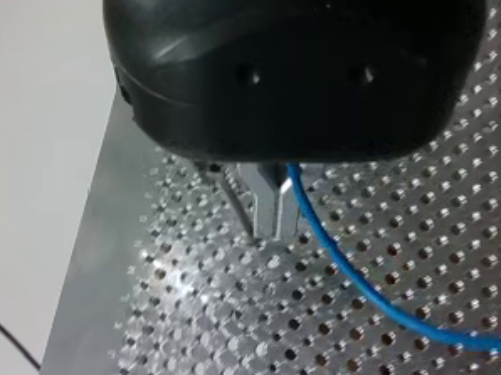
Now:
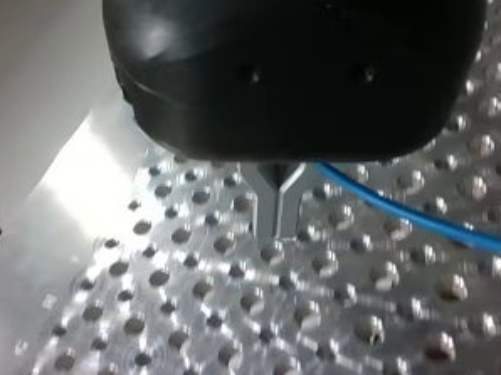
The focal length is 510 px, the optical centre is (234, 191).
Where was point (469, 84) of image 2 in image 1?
[320, 254]
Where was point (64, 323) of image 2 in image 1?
out of view
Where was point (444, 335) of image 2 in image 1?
out of view
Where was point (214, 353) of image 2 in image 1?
out of view
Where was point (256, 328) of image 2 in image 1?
out of view
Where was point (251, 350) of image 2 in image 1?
out of view
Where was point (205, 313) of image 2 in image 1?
out of view
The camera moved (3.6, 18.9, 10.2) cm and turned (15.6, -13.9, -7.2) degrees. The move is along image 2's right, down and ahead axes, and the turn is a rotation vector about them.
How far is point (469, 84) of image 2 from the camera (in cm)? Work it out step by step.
In image 1: (320, 254)
Lens distortion: small
Corrected for the turn = (320, 254) rotated by (-15.6, 13.9, 7.2) degrees = (449, 436)
Shift in y = 436 - 84 = 352 px
Pixels from centre = 436 - 191 = 245 px
Depth = (focal length · move down - pixels from centre · move ahead) / shift = (510 · 18.9 - 245 · 10.2) / 352 = (9639 - 2499) / 352 = 7140 / 352 = 20.3 cm
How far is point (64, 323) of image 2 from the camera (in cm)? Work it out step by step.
In image 1: out of view, so can't triangulate
Estimated depth ≈ 19.6 cm
